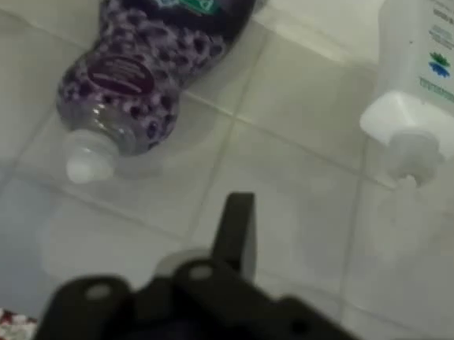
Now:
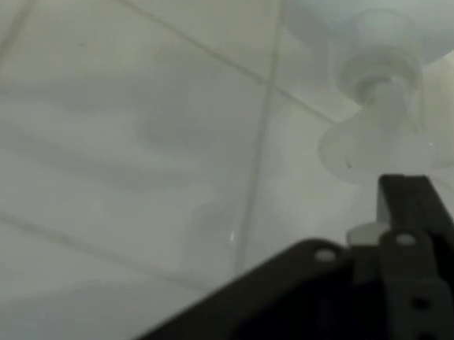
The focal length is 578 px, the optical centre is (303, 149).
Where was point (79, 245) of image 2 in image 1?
[257, 270]
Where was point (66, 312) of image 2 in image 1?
hidden
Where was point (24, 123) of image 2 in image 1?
hidden
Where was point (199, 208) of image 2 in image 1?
[319, 251]
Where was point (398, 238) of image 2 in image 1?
on the gripper
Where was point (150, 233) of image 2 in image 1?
[293, 264]
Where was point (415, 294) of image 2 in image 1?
on the gripper
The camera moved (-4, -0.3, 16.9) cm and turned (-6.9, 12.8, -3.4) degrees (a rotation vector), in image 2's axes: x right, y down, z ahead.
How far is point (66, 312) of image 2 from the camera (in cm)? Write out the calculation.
In image 1: hidden, so can't triangulate
Depth: about 18.9 cm
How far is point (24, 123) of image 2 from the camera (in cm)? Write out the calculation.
In image 1: hidden, so can't triangulate
Depth: about 20.5 cm
